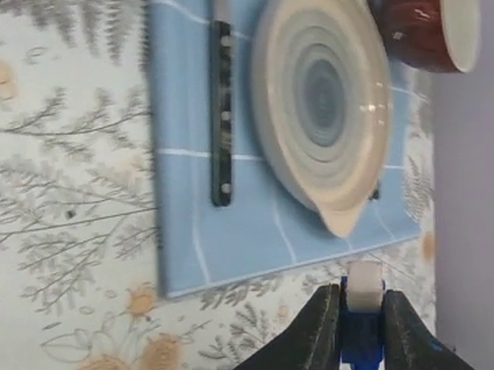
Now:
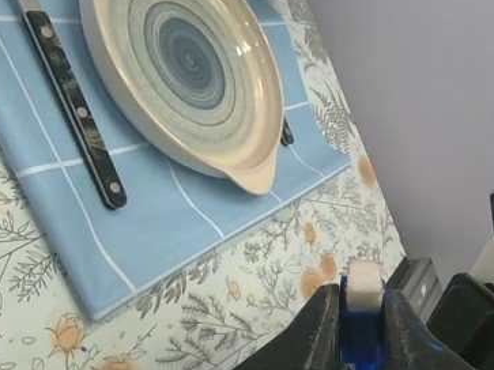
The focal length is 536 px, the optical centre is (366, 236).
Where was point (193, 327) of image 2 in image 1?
[239, 334]
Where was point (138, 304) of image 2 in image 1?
[204, 296]
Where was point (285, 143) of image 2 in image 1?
[371, 197]
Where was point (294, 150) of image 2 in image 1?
[377, 206]
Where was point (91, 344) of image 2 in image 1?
[156, 317]
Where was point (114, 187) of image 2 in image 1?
[226, 187]
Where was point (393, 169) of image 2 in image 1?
[453, 253]
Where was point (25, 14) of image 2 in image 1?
[214, 21]
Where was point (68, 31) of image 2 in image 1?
[240, 46]
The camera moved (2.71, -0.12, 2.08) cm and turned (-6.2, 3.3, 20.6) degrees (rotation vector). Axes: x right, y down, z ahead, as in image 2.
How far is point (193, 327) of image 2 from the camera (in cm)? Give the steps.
In image 1: (239, 334)
Lens distortion: small
Without the rotation = (239, 334) rotated by (6.2, -3.3, -20.6) degrees = (242, 321)
Disparity in x = 242 - 193 = 49 px
Pixels from centre = 242 - 366 = -124 px
Depth = (focal length * move right - pixels from centre * move ahead) / disparity = (536 * 2.71 - (-124) * 2.08) / 49 = (1452.56 - (-257.92)) / 49 = 1710.48 / 49 = 34.9 cm
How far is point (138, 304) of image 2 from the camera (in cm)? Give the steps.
In image 1: (204, 296)
Lens distortion: small
Without the rotation = (204, 296) rotated by (6.2, -3.3, -20.6) degrees = (194, 298)
Disparity in x = 194 - 138 = 56 px
Pixels from centre = 194 - 366 = -172 px
Depth = (focal length * move right - pixels from centre * move ahead) / disparity = (536 * 2.71 - (-172) * 2.08) / 56 = (1452.56 - (-357.76)) / 56 = 1810.32 / 56 = 32.3 cm
